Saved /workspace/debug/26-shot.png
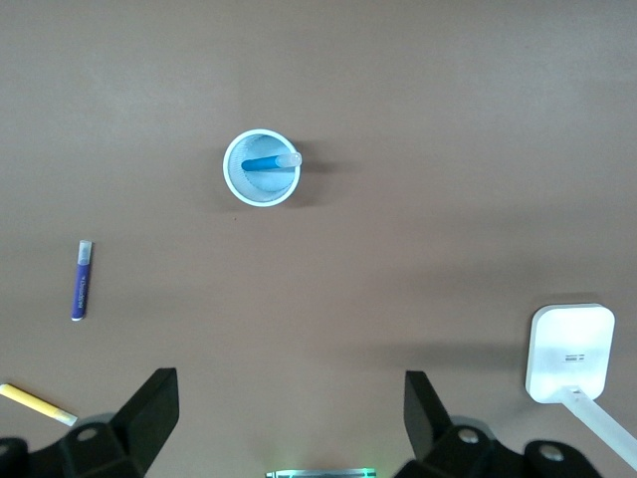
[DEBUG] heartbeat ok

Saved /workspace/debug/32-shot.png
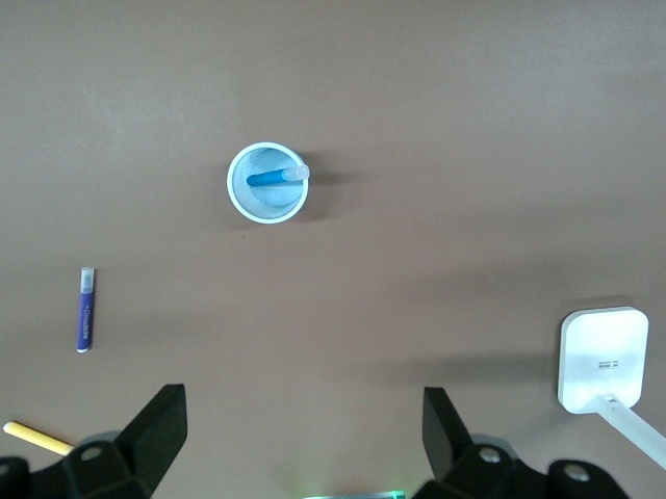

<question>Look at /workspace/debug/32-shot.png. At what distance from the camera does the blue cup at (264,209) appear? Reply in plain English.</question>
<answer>Looking through the camera, the blue cup at (264,209) is about 51.3 centimetres away.</answer>
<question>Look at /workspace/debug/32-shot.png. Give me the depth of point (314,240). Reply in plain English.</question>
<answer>Seen from the camera, point (314,240) lies at a depth of 56.2 centimetres.</answer>
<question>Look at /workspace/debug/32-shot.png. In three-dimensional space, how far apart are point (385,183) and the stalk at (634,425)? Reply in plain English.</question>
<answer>Point (385,183) and the stalk at (634,425) sit about 46.8 centimetres from each other.</answer>
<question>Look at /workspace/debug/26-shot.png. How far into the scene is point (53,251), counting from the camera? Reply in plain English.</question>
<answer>Point (53,251) lies at roughly 58.0 centimetres from the camera.</answer>
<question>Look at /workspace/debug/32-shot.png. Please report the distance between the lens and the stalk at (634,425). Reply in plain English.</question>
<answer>The estimated depth of the stalk at (634,425) from the camera is 53.7 centimetres.</answer>
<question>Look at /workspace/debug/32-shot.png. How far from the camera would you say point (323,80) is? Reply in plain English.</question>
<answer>The distance from the camera to point (323,80) is 50.9 centimetres.</answer>
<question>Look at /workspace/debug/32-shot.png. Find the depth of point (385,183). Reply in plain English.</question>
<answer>Relative to the camera, point (385,183) sits at a depth of 54.2 centimetres.</answer>
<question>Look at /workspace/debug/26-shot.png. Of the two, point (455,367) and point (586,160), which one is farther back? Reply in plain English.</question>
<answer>Ranking point (455,367) and point (586,160) by depth, the farther comes out as point (455,367).</answer>
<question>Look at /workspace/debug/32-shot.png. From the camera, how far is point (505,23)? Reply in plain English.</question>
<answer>The camera sees point (505,23) at a depth of 49.2 centimetres.</answer>
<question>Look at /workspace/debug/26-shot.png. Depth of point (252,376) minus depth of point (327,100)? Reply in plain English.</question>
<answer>The extra depth of point (252,376) over point (327,100) is 10.9 centimetres.</answer>
